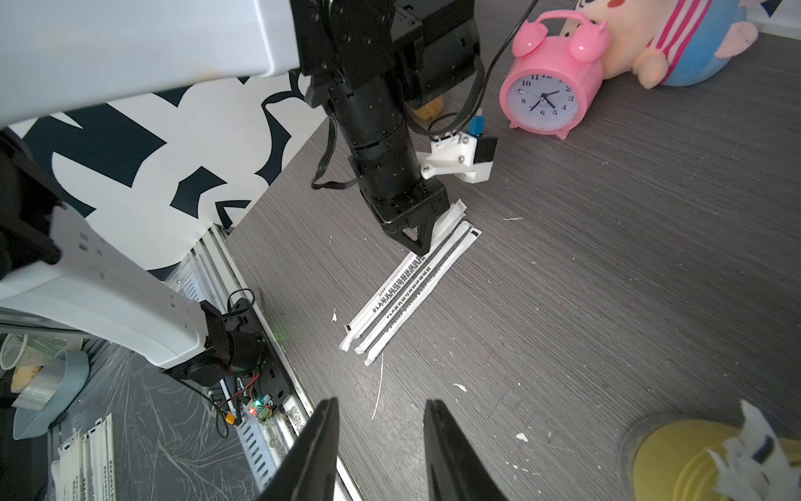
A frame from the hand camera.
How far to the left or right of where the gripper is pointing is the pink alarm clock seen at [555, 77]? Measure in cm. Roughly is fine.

18 cm to the right

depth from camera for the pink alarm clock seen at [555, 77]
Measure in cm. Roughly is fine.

31 cm

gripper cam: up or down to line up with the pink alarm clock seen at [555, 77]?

Up

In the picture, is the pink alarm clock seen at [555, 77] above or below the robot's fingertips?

Above

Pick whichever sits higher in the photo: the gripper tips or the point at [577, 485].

The gripper tips

